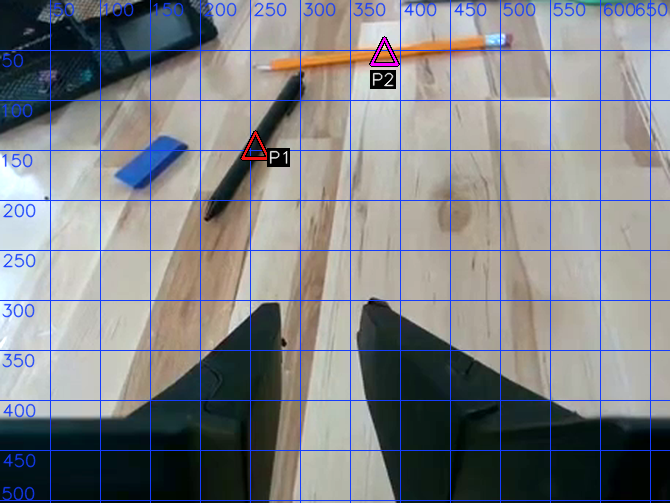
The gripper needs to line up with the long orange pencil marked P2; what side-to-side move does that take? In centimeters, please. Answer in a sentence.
Measured sideways from the fingers, the position of the long orange pencil marked P2 is 6.2 centimeters to the right.

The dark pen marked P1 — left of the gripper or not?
yes

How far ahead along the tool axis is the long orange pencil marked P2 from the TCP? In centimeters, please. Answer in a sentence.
The along-axis distance from the fingertips to the long orange pencil marked P2 works out to 27.8 centimeters.

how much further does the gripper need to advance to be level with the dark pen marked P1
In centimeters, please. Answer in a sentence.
The approach-axis offset between the TCP and the dark pen marked P1 is 21.0 centimeters.

